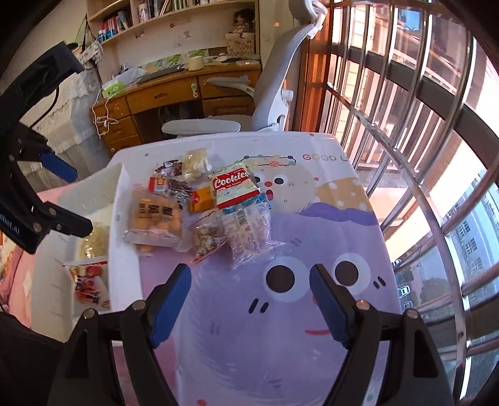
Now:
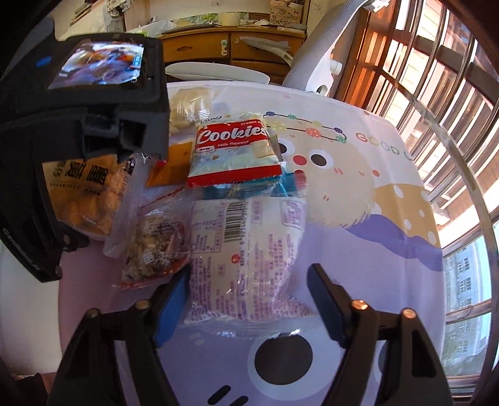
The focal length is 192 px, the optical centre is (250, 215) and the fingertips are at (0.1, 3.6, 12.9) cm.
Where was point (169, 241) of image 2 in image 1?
[216, 233]
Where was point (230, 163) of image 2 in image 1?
[235, 194]
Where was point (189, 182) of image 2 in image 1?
[217, 207]
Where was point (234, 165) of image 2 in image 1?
[237, 194]
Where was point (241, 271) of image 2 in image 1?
[250, 232]
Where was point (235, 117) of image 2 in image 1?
[229, 169]
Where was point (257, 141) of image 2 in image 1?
[245, 180]
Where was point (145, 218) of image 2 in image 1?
[200, 228]
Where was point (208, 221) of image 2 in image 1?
[231, 221]
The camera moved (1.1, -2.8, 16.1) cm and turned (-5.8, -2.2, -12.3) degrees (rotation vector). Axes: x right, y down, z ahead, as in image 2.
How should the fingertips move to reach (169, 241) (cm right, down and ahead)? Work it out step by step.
Same point in image 1: (216, 233)
Lens distortion: small
Corrected for the turn = (216, 233) rotated by (5.8, 2.2, 12.3) degrees = (223, 207)
Parallax in x = 223 - 169 = 54 px
Pixels from centre = 223 - 250 = -27 px
Depth = (focal length · move right - pixels from centre · move ahead) / parallax = (192 · 1.1 - (-27) · 16.1) / 54 = (211.2 - (-434.7)) / 54 = 645.9 / 54 = 12.0 cm
Right of the camera ≈ -5.5 cm
Down from the camera ≈ 1.8 cm
Offset = (right, down, depth) - fingertips = (-5.5, 1.8, 12.0) - (0.1, 3.6, 12.9) = (-5.6, -1.8, -0.9) cm
If I closed now, would that point be between the fingertips? no
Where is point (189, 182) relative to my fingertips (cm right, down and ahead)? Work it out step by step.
Same point in image 1: (217, 207)
Lens distortion: small
Corrected for the turn = (217, 207) rotated by (5.8, 2.2, 12.3) degrees = (229, 181)
Parallax in x = 229 - 189 = 40 px
Pixels from centre = 229 - 250 = -21 px
Depth = (focal length · move right - pixels from centre · move ahead) / parallax = (192 · 1.1 - (-21) · 16.1) / 40 = (211.2 - (-338.1)) / 40 = 549.3 / 40 = 13.7 cm
Right of the camera ≈ -4.6 cm
Down from the camera ≈ -2.4 cm
Offset = (right, down, depth) - fingertips = (-4.6, -2.4, 13.7) - (0.1, 3.6, 12.9) = (-4.7, -6.0, 0.8) cm
If I closed now, would that point be between the fingertips? no
